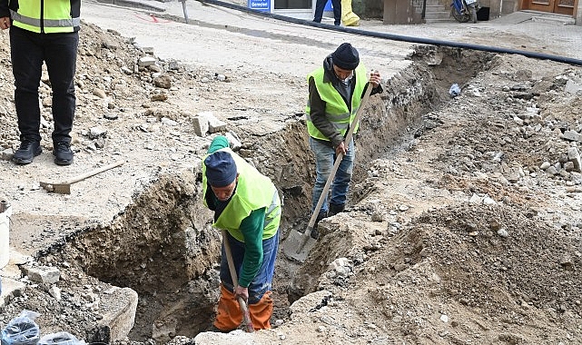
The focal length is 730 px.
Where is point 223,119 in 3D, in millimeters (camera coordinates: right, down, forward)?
(-761, -601, 8305)

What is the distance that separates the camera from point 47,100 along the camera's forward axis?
7.89m

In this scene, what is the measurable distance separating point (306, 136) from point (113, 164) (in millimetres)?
2615

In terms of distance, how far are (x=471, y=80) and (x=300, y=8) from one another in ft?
19.4

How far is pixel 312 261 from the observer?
665cm

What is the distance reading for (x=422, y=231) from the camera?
553cm

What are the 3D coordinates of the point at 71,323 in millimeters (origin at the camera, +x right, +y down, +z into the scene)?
(-1434, 986, 4785)

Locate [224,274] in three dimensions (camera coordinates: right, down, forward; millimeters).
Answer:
(-536, 826, 5930)

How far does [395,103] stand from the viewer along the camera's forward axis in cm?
1044

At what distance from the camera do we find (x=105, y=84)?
8711 mm

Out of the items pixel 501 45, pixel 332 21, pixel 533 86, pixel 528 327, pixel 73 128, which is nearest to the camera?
pixel 528 327

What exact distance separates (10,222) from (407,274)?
3.04 metres

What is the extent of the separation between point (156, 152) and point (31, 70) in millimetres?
1439

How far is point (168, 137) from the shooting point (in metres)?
7.62

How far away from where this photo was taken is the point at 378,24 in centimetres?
1636

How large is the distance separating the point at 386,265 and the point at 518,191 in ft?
7.61

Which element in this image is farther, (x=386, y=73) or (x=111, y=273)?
(x=386, y=73)

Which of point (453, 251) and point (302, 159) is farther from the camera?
point (302, 159)

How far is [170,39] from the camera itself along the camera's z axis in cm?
1155

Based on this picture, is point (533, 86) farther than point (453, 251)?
Yes

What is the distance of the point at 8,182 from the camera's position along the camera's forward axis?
6336 mm

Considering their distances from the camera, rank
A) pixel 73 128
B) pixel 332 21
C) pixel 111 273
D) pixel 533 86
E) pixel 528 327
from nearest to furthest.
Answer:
pixel 528 327
pixel 111 273
pixel 73 128
pixel 533 86
pixel 332 21

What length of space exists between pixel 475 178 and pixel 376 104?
107 inches
